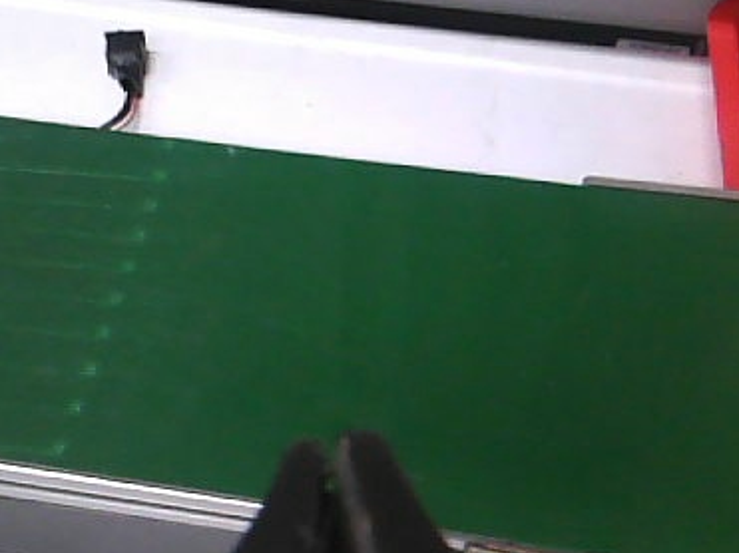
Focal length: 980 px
> Determine whether the spot at 467,6 is located at a distance greater than 9 inches from the camera.
yep
> Which of the spot at 409,504 and the spot at 100,12 is the camera farther from?
the spot at 100,12
> Checking: how far is the spot at 54,158 from my camera right now (inches)?
14.7 inches
> Find which of the spot at 317,510 and the spot at 285,434 lies farther from the camera.
the spot at 285,434
> Tell me how far into the scene the spot at 309,460 sits, measured from the camera. Give it in inches.
4.2 inches
